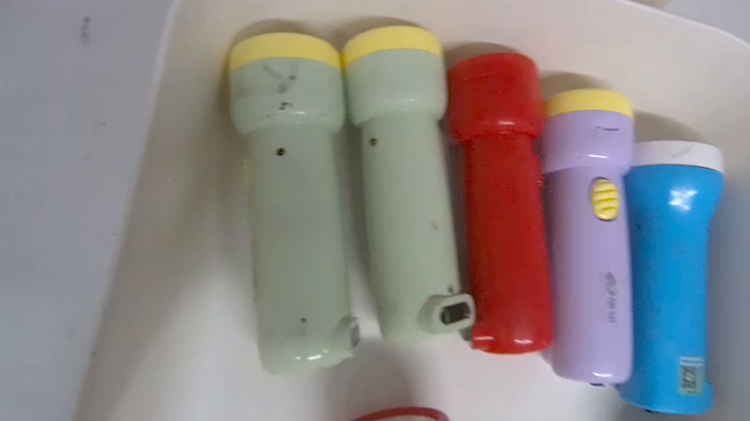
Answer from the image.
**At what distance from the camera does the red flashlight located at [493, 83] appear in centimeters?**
20.9 cm.

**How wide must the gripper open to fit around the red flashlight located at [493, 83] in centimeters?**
3.4 cm.

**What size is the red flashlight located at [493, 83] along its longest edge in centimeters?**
11.9 cm.

